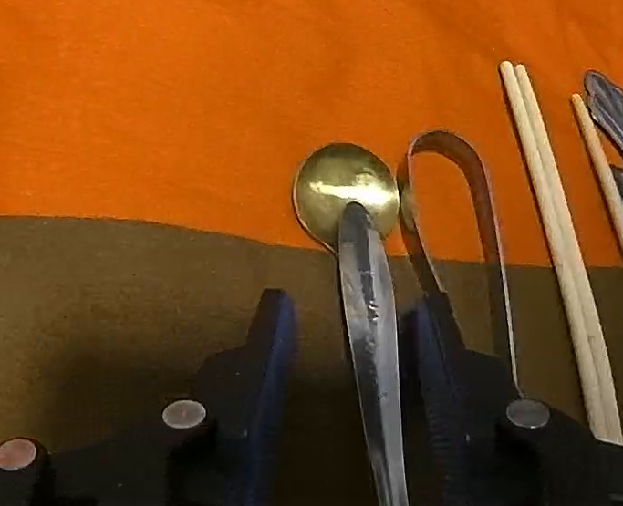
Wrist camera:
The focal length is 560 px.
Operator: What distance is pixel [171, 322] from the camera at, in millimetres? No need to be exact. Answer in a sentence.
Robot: Relative to the camera, pixel [171, 322] sits at a depth of 123 millimeters.
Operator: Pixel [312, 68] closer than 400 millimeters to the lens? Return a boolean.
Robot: true
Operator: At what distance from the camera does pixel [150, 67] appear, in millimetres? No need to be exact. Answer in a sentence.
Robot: The estimated depth of pixel [150, 67] from the camera is 144 millimeters.
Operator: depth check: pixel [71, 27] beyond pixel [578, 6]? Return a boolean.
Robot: false
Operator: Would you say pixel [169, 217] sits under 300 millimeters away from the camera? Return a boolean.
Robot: true
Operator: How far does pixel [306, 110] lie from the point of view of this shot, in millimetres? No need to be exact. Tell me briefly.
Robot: The scene depth at pixel [306, 110] is 152 millimeters.
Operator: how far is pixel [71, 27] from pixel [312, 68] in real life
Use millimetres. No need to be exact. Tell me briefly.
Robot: As the crow flies, pixel [312, 68] to pixel [71, 27] is 73 millimeters.
